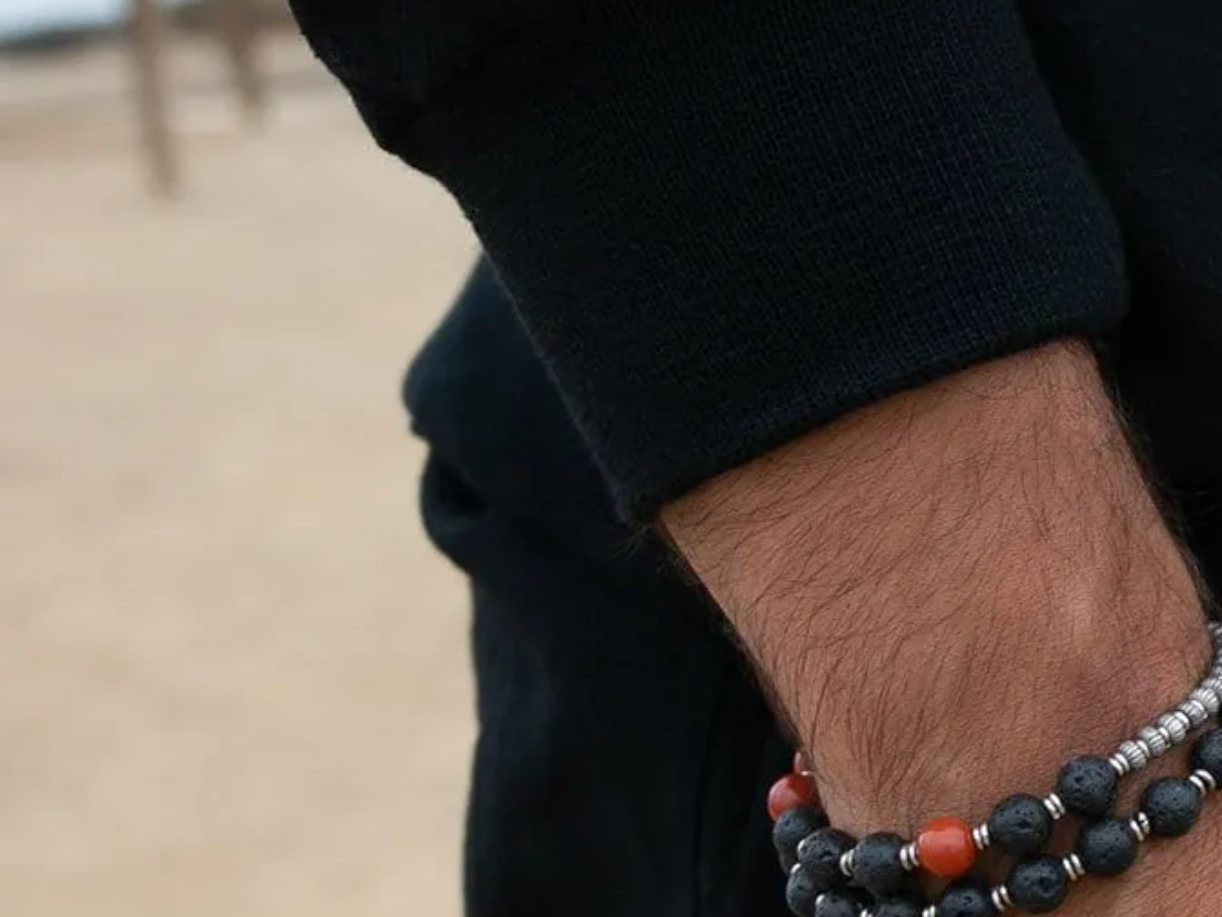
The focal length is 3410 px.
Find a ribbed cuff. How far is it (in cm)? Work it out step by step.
Location: (781, 184)
Edge pixels: (504, 279), (1046, 95)
Size in the image = √((1046 - 504)² + (279 - 95)²) = 572 px
True size ≈ 8.0 cm
Distance from the camera = focal length · true size / size in the image = 3410 · 8.0 / 572 = 47.7 cm
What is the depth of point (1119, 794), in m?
0.491
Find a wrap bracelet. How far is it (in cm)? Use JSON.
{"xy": [1024, 821], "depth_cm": 48.2}
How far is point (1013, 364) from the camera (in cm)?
48.7
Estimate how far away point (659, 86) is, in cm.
47.6
